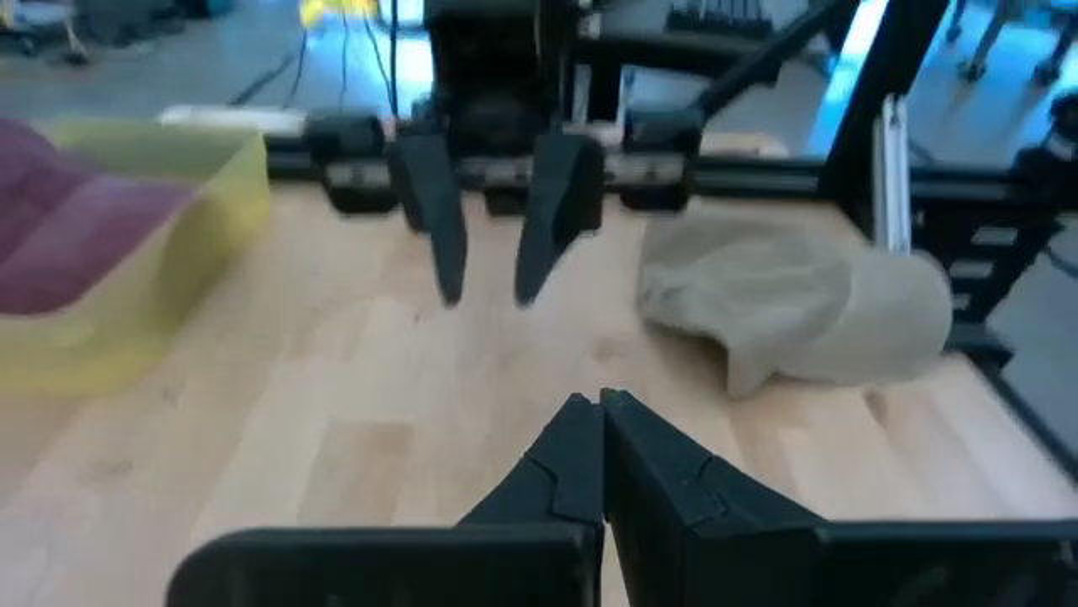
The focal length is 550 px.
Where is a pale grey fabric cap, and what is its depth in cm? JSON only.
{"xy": [826, 311], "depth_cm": 34.7}
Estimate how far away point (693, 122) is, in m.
0.24
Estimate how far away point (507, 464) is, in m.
0.30
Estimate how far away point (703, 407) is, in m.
0.34
